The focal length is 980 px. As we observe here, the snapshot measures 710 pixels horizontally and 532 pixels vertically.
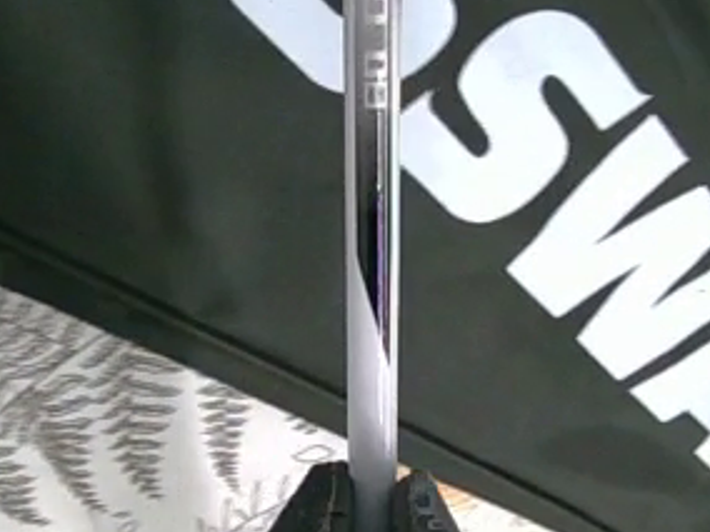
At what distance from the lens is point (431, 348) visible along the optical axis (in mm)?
219

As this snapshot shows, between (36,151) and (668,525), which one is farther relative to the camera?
(668,525)

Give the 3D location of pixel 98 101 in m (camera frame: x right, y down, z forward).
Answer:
(-0.045, -0.029, 0.177)

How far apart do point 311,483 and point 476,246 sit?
9.3 cm

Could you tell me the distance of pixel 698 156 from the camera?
0.232 metres

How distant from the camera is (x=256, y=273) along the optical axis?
0.647 feet

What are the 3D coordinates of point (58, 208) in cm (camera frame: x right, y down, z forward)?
(-5.3, -1.0, 17.9)

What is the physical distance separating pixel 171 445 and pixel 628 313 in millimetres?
115

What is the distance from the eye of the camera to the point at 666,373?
251 millimetres

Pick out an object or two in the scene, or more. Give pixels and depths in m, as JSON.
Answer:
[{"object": "shaft", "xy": [371, 131], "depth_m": 0.122}]

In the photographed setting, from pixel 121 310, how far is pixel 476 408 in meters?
0.087

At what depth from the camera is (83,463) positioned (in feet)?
0.689

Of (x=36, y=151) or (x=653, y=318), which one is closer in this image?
(x=36, y=151)

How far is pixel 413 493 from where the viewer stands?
12.8 centimetres

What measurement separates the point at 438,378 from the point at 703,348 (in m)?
0.080

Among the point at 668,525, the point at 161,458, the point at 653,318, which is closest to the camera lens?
the point at 161,458

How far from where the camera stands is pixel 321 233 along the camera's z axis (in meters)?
0.200

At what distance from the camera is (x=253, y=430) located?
22.2 cm
